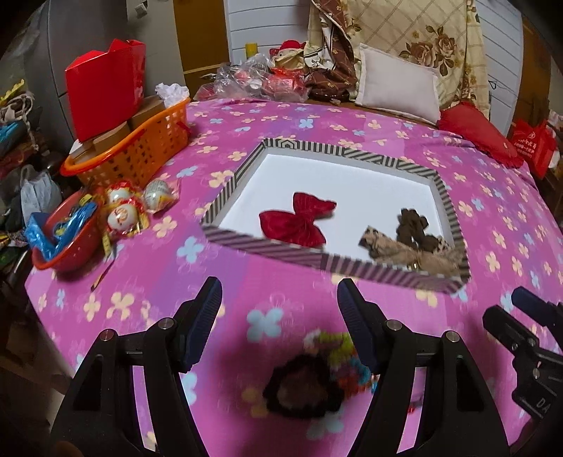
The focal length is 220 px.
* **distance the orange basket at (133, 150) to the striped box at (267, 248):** 306 millimetres
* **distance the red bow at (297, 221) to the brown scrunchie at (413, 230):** 152 millimetres
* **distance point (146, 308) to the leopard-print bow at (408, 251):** 309 millimetres
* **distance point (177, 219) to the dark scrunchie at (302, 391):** 279 millimetres
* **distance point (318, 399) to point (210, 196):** 311 millimetres
